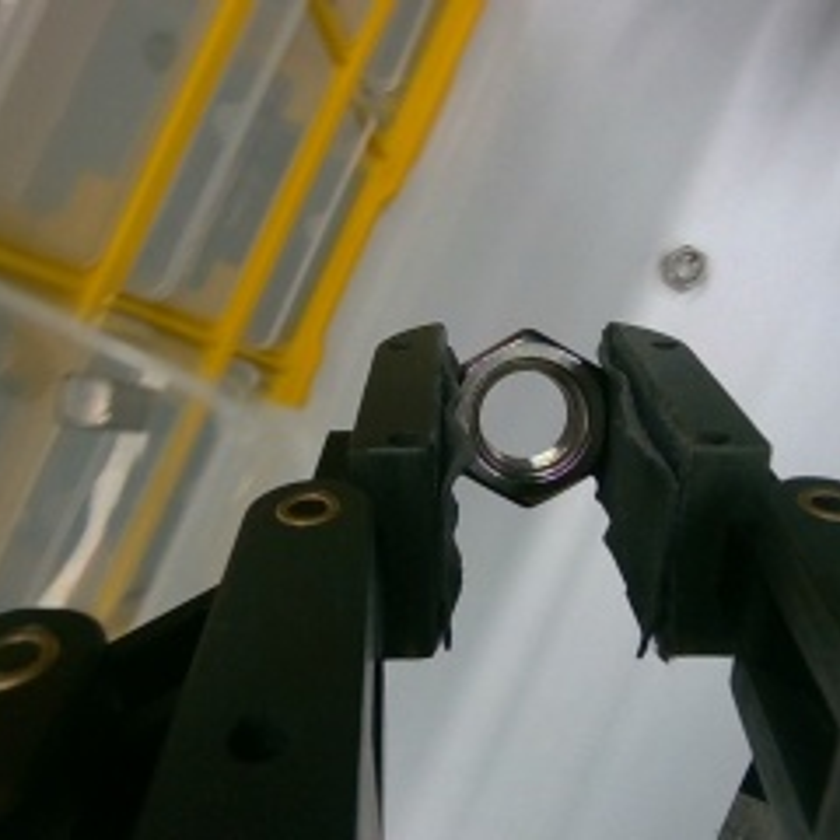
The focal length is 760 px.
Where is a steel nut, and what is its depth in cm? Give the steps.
Position in the image: (530, 481)
Opposite edges: (530, 330), (530, 505)
Span in the image = 505 − 330 = 175 px
True span ≈ 2.4 cm
Depth = focal length × true span / span in the image = 760 × 2.4 / 175 = 10.4 cm
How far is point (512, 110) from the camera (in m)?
0.42
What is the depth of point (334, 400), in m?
0.42
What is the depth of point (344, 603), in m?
0.07
